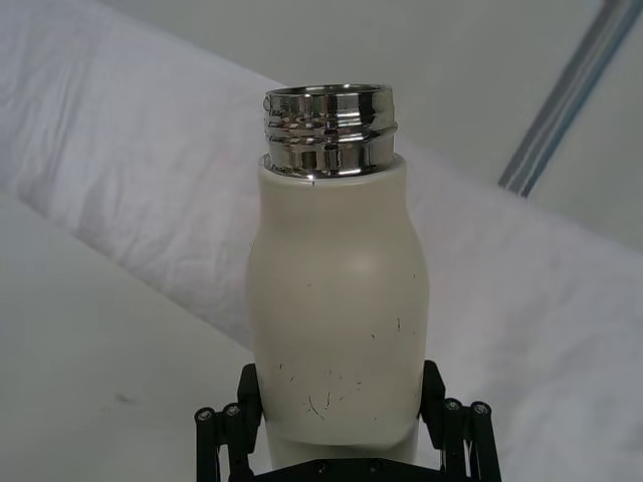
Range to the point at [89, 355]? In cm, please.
Around 38.4 centimeters.
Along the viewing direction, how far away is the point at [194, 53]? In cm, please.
Around 53.4 centimeters.
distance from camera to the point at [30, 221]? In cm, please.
Around 54.7 centimeters.
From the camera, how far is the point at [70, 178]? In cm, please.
Around 62.8 centimeters.
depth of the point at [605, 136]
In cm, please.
Around 58.9 centimeters.
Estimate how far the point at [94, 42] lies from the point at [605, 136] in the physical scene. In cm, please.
Around 77.0 centimeters.
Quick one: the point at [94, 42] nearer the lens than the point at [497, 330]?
No.
